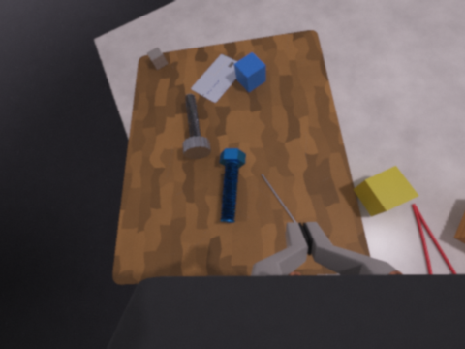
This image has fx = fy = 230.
[request] how far do I still have to push forward to be even with the driver bit at (278, 198)
In centimeters, please.
[reply] 15.6
[request] How far should the hand move laterally to line up with the card at (216, 79) (centimeters)?
[reply] left 7.0
[request] how much sideways and how much vertical for the gripper to target the cube at (157, 58)
In centimeters, please.
[reply] left 17.1 and up 10.9
[request] How should I move — left/right, up/down — so the gripper aims at the block at (250, 72) (centimeters)?
[reply] left 1.6 and up 8.7
[request] find the forward offset of the bolt at (195, 143) from the fingertips along the gripper's axis
In centimeters, please.
[reply] 18.7
